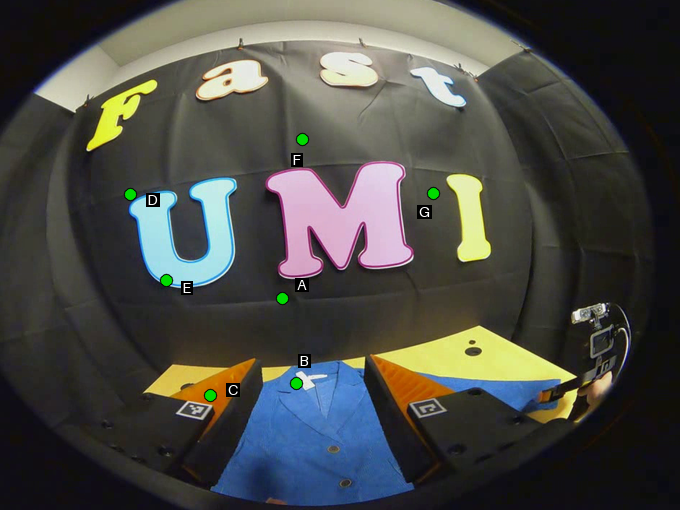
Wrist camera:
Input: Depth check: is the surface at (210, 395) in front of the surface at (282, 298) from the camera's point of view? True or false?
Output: True
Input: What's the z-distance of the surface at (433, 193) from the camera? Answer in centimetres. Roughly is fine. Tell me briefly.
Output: That's 63cm.
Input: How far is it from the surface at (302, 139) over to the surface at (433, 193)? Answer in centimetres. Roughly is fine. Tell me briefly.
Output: approx 41cm
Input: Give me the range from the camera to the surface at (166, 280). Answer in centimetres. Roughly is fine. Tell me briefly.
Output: Roughly 53cm from the viewpoint.
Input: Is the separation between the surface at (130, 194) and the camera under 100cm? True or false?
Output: True
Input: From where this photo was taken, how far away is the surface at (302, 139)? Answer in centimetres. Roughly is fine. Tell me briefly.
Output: It's roughly 56cm from the lens.
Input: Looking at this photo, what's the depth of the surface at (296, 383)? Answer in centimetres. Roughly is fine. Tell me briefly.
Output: 48cm.
